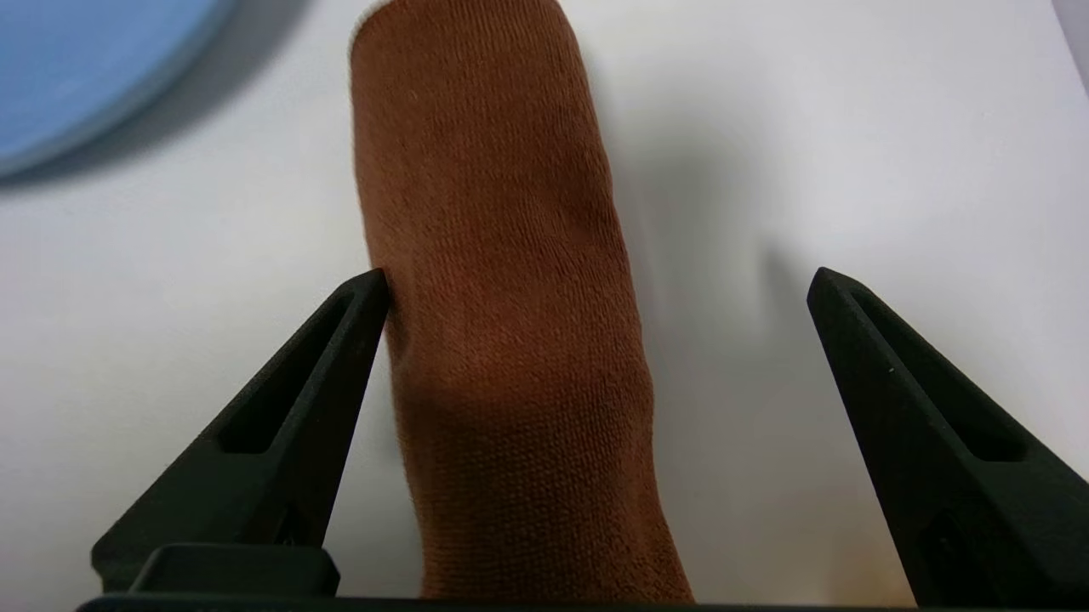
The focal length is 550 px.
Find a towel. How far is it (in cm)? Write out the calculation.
Location: (502, 297)
Endpoints: (386, 326), (632, 287)
Size in pixels = √((632 - 386)² + (326 - 287)²) = 249 px
True size ≈ 5.6 cm
Distance = focal length × true size / size in pixels = 550 × 5.6 / 249 = 12.4 cm
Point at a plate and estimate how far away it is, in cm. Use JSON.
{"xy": [76, 59], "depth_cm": 15.3}
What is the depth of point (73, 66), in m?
0.152
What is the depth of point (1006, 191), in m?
0.213
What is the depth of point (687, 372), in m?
0.178
